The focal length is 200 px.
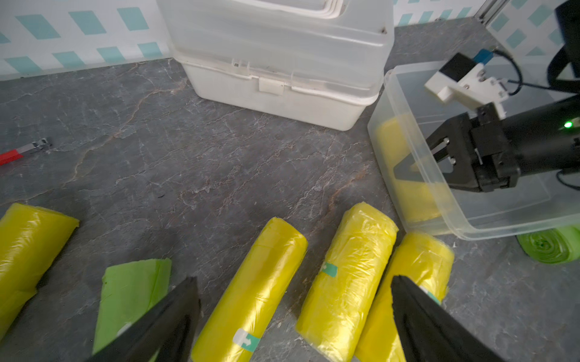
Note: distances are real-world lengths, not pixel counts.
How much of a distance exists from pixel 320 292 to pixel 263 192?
0.13m

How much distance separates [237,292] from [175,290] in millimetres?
118

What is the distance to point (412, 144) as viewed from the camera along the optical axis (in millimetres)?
210

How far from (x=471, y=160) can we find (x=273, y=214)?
212mm

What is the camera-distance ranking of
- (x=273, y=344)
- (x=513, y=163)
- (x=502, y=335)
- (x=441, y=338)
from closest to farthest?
(x=441, y=338) → (x=513, y=163) → (x=273, y=344) → (x=502, y=335)

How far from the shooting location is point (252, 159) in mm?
284

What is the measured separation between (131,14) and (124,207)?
28.0cm

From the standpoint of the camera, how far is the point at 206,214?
24.9 centimetres

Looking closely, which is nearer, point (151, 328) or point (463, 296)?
point (151, 328)

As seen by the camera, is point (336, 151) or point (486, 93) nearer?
point (486, 93)

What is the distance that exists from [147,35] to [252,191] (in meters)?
0.32

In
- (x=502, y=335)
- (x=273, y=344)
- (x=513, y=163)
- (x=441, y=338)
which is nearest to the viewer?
(x=441, y=338)

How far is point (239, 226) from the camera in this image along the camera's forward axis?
247mm

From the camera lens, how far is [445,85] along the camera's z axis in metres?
0.23

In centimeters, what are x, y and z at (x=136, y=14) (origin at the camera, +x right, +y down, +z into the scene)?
(-24.1, -23.5, 31.3)

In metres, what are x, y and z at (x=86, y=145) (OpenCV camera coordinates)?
(-0.273, -0.037, 0.268)

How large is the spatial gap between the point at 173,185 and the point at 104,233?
0.08 metres

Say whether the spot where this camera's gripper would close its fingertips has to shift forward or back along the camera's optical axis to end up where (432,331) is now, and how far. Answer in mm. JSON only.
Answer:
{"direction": "back", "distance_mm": 27}

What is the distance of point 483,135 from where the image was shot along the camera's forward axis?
0.18 metres

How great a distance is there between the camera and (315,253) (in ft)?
0.80

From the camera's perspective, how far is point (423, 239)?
0.22m

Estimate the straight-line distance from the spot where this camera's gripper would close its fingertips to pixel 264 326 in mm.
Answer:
113

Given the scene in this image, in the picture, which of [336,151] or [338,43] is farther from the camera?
[336,151]

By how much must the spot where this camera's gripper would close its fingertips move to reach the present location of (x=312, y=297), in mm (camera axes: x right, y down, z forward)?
(19, 57, 97)

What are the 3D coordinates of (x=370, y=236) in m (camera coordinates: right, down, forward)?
(0.078, 0.057, 0.205)

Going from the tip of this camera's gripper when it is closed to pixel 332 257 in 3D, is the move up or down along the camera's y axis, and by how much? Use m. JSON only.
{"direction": "down", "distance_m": 0.027}

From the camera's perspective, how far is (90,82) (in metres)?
0.31
